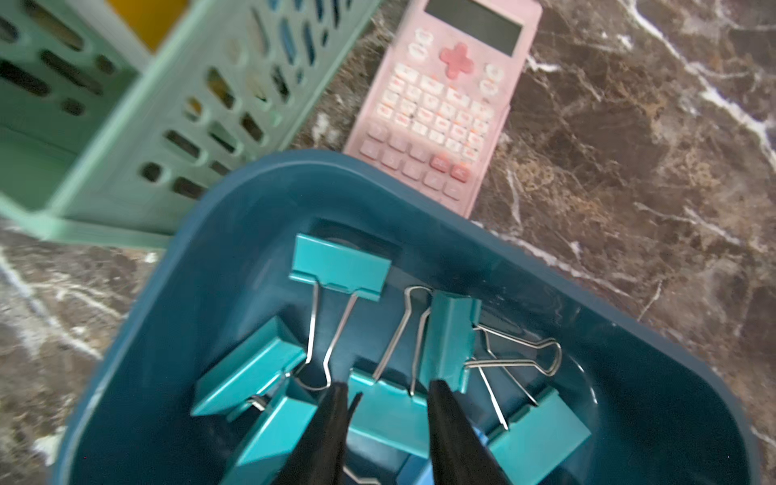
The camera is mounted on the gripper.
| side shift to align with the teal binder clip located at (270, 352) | left: 5.8 cm |
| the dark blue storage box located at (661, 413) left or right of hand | right |
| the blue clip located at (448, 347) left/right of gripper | right |
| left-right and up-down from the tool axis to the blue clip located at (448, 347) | right: 3.3 cm, down: 2.3 cm |
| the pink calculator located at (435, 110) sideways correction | right: 2.8 cm |
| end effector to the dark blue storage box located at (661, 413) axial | 2.6 cm |
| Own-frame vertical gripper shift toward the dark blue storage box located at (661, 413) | down |
